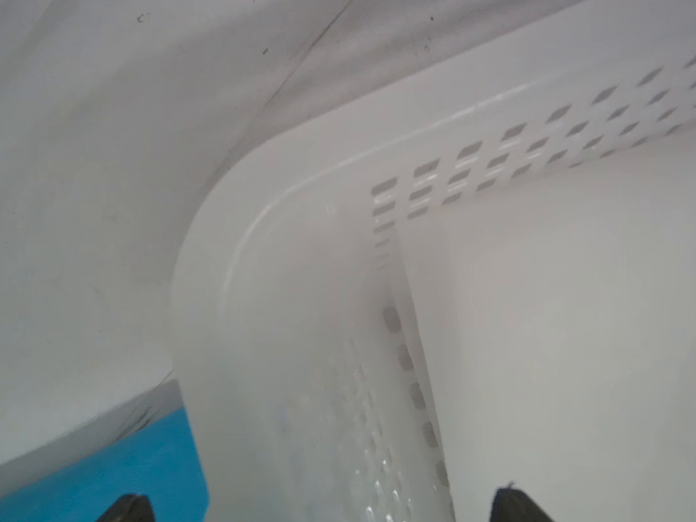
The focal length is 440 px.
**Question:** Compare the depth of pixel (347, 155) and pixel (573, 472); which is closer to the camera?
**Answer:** pixel (347, 155)

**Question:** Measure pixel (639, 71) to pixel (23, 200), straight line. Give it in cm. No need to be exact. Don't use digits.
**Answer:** twenty-two centimetres

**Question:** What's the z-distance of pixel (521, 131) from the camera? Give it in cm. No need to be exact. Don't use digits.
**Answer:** thirteen centimetres

